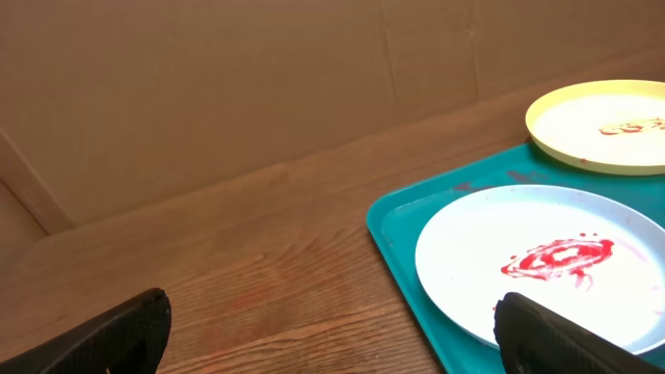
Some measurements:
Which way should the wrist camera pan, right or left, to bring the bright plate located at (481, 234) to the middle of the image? right
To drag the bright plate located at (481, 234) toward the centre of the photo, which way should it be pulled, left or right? left
